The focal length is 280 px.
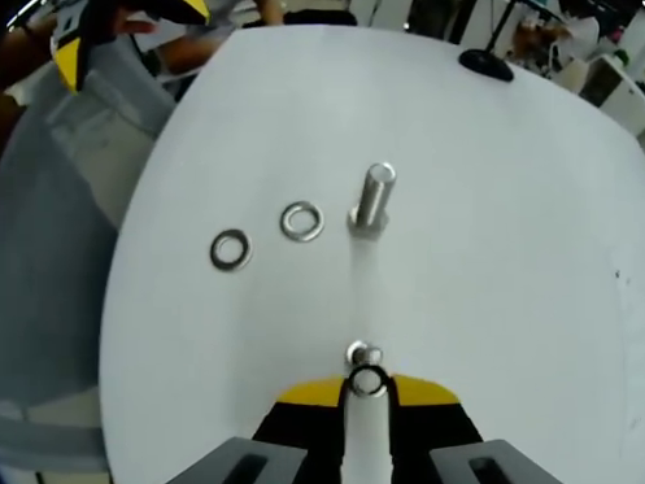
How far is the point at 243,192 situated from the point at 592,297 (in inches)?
15.06

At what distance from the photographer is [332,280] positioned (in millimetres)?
202

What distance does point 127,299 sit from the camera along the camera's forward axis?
197 millimetres

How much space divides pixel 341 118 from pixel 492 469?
30.3 cm

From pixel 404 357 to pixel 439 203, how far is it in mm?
139

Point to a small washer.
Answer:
[366,384]

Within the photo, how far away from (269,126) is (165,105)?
170mm

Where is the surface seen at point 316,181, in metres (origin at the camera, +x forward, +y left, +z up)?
(0.240, 0.006, 0.054)

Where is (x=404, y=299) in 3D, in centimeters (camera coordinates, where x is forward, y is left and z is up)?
(19.5, -6.0, -4.3)

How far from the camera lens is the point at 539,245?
0.700 feet

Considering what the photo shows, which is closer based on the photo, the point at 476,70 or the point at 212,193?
the point at 212,193

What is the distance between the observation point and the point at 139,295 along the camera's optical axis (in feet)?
0.651

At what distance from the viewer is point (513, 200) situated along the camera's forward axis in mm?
235

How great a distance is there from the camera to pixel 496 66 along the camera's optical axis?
328mm

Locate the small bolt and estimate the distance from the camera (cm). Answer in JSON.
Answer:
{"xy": [358, 354], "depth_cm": 17.6}

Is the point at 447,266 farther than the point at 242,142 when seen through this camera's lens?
No

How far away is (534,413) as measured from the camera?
0.486 ft

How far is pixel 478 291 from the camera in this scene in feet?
0.643

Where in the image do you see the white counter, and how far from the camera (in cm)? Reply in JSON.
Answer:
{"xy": [518, 266], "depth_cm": 20.5}

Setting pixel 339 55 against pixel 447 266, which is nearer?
pixel 447 266
